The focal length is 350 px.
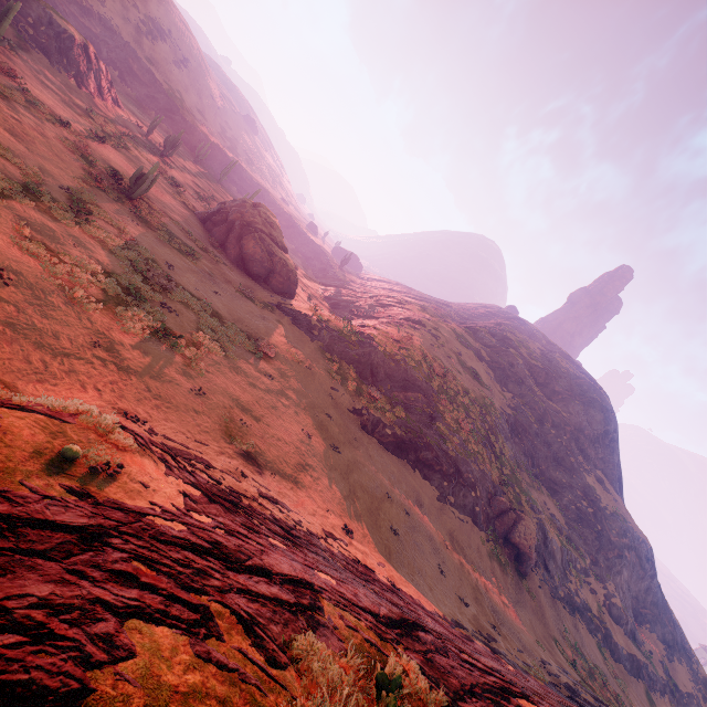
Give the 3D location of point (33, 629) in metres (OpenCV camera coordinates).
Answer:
(-2.06, 1.78, 2.28)

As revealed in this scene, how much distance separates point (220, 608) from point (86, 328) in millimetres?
11184

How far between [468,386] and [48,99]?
139 ft

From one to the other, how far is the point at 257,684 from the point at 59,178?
22.5 meters

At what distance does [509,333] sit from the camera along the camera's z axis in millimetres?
63625

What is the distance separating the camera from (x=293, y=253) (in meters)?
68.2

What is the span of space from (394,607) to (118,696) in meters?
7.08

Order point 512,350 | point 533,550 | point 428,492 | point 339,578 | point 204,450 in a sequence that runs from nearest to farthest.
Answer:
point 339,578
point 204,450
point 428,492
point 533,550
point 512,350

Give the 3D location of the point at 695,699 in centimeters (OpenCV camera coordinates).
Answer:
(3736, 3784, 3862)

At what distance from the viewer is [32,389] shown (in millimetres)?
8375

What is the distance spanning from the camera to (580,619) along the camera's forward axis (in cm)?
3052

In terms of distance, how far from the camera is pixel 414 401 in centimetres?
2944

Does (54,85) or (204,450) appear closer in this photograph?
(204,450)

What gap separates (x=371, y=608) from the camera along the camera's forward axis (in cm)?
636

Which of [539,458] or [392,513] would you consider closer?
[392,513]

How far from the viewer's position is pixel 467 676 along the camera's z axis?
5562 millimetres

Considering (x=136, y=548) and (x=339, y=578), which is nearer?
(x=136, y=548)

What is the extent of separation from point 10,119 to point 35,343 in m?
16.3

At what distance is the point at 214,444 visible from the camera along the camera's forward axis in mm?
11672

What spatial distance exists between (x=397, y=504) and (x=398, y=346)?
16.0 metres

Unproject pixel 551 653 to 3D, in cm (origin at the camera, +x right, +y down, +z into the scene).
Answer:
(1202, 1818, 2142)

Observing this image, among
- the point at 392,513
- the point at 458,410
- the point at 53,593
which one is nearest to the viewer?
the point at 53,593

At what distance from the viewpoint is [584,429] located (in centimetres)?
5316
